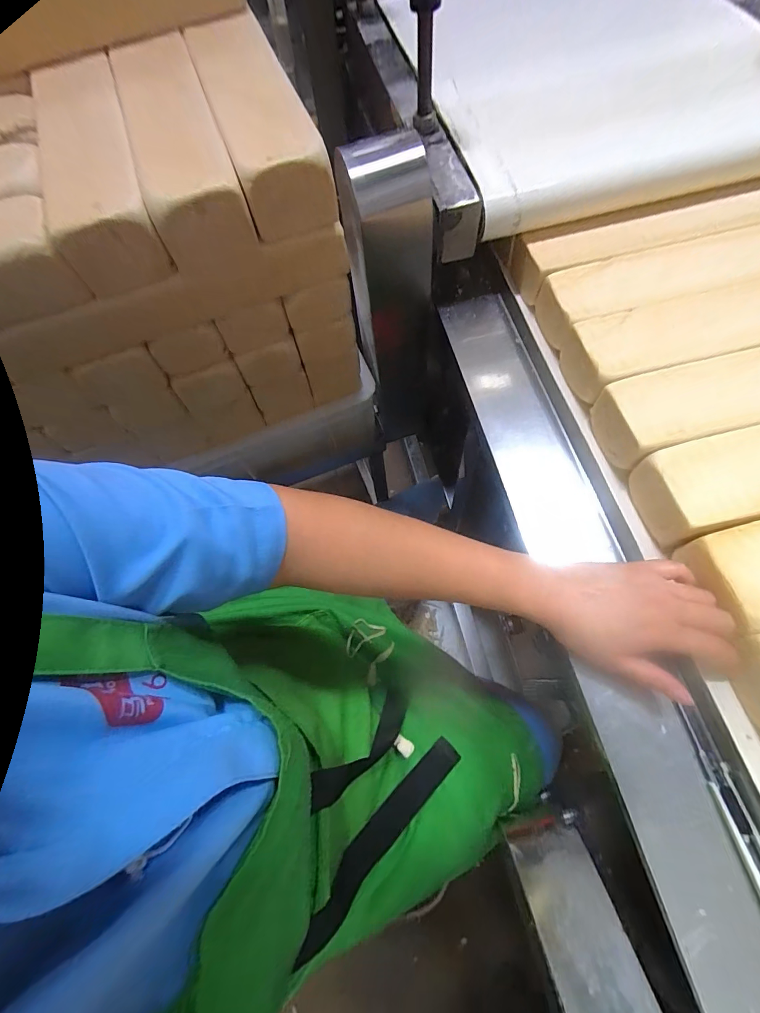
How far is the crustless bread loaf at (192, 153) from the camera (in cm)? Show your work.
Edges: (129, 44), (212, 275)
Physical size ≈ 23.5 cm
Apparent size = √((212 - 129)² + (275 - 44)²) = 245 px
Focal length ≈ 410 px
Distance = focal length × physical size / apparent size = 410 × 23.5 / 245 = 39.3 cm
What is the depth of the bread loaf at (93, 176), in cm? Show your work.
Edges: (52, 67), (123, 294)
Physical size ≈ 22.2 cm
Apparent size = √((123 - 52)² + (294 - 67)²) = 238 px
Distance = focal length × physical size / apparent size = 410 × 22.2 / 238 = 38.2 cm
